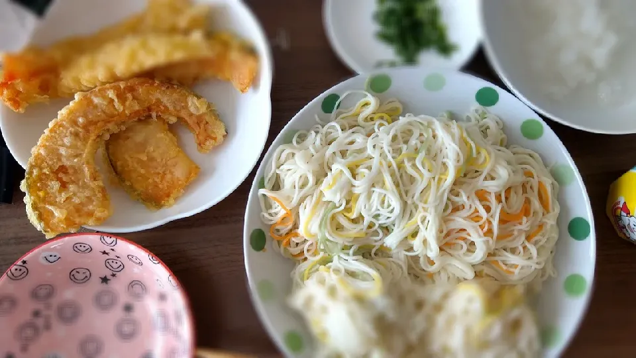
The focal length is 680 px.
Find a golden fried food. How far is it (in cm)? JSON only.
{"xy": [81, 136], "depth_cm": 43.7}
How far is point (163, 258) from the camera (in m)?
0.462
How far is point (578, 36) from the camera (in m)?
0.432
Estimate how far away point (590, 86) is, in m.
0.437
